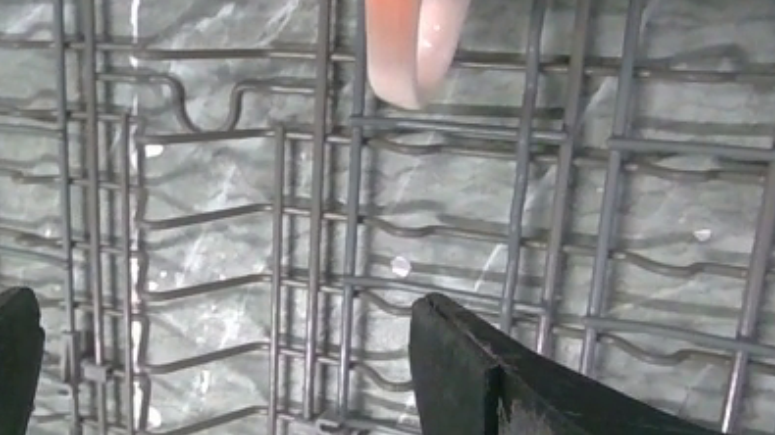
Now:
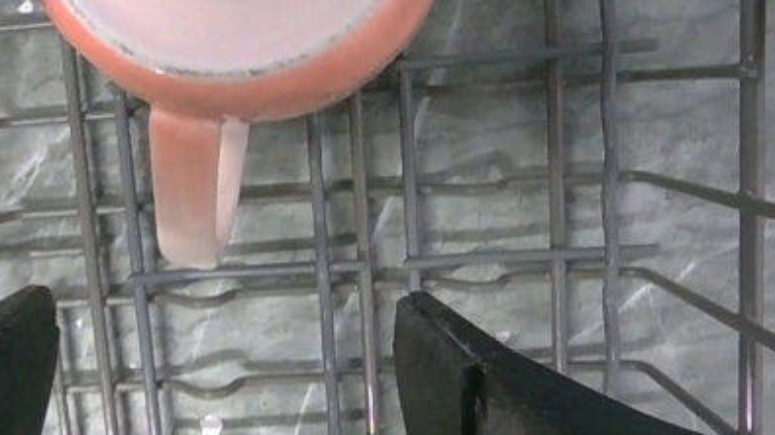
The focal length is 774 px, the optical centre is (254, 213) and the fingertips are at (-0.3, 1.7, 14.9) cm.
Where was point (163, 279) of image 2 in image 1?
[379, 125]
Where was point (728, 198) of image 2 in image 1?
out of view
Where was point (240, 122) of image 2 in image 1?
out of view
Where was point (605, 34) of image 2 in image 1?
out of view
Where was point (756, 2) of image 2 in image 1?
out of view
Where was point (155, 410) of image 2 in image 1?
[354, 242]
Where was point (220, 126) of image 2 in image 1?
out of view
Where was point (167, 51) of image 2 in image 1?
out of view
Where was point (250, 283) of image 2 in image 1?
[456, 141]
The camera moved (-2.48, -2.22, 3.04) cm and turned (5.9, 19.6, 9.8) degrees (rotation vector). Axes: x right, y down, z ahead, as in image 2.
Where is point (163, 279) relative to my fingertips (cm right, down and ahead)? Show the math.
Same point in image 1: (379, 125)
Lens distortion: small
With the camera's turn undone = (379, 125) rotated by (-5.9, -19.6, -9.8) degrees = (103, 208)
Parallax in y = 208 - 279 = -71 px
Pixels from centre = 208 - 213 = -5 px
Depth = (focal length × move down - pixels from centre × move ahead) / parallax = (774 × (-2.22) - (-5) × 3.04) / (-71) = (-1718.28 - (-15.2)) / (-71) = -1703.08 / (-71) = 24.0 cm
Right of the camera = (x - centre x) × depth / focal length = (163 - 254) × 24.0 / 774 = -2.8 cm
Down from the camera = (y - centre y) × depth / focal length = (279 - 213) × 24.0 / 774 = 2.0 cm
Offset = (right, down, depth) - fingertips = (-2.8, 2.0, 24.0) - (-0.3, 1.7, 14.9) = (-2.5, 0.3, 9.1) cm
Between the fingers? no
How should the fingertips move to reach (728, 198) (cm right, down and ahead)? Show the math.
Same point in image 1: out of view, so can't triangulate
Estimated depth ≈ 17.8 cm
Right of the camera ≈ 11.1 cm
Down from the camera ≈ -0.4 cm
Offset = (right, down, depth) - fingertips = (11.1, -0.4, 17.8) - (-0.3, 1.7, 14.9) = (11.4, -2.1, 2.9) cm
Between the fingers? no
